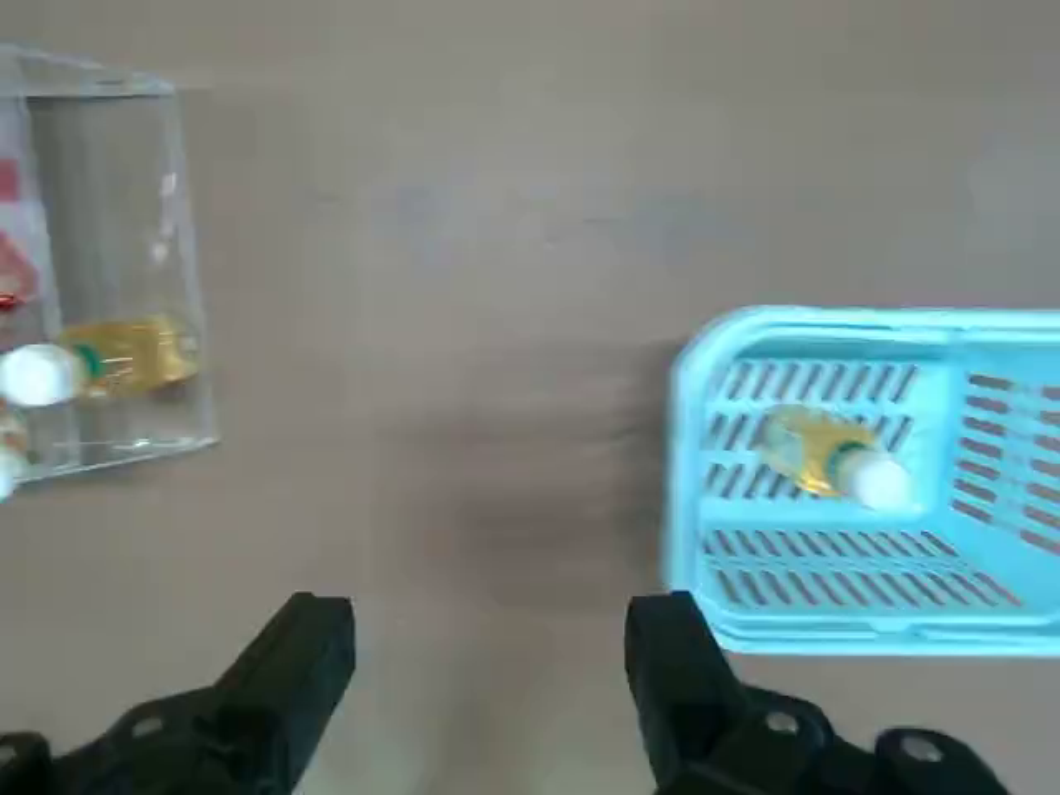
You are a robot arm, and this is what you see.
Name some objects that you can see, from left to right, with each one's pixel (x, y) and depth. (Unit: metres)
clear plastic container: [95, 209], 0.551 m
yellow bottle: [133, 356], 0.490 m
yellow bottle: [823, 454], 0.484 m
light blue plastic basket: [969, 401], 0.562 m

